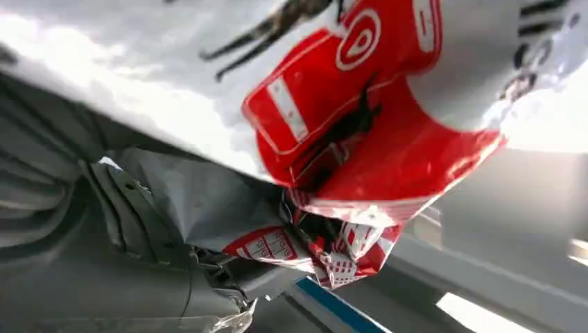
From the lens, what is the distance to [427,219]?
3.230 metres

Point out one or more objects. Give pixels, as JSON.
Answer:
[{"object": "bag", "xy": [388, 103]}]
